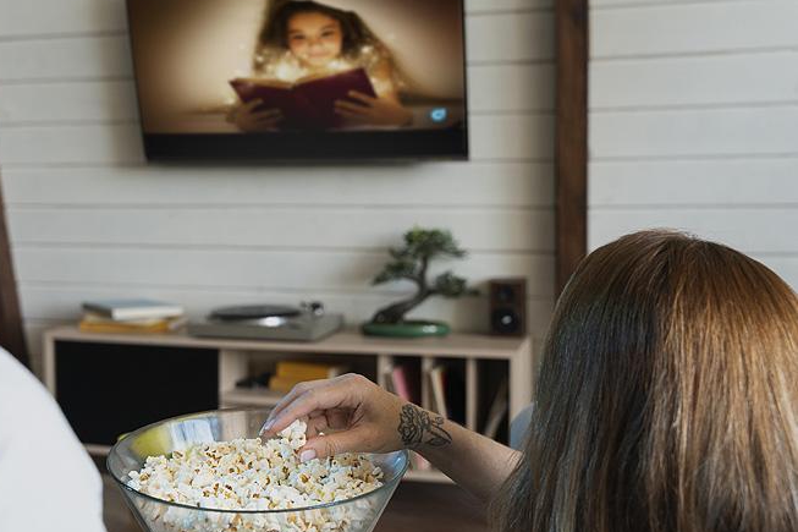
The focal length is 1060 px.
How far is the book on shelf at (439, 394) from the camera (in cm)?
352.5
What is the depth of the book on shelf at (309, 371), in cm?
376.2
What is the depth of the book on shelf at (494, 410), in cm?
352.1
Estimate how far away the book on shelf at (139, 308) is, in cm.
393.2
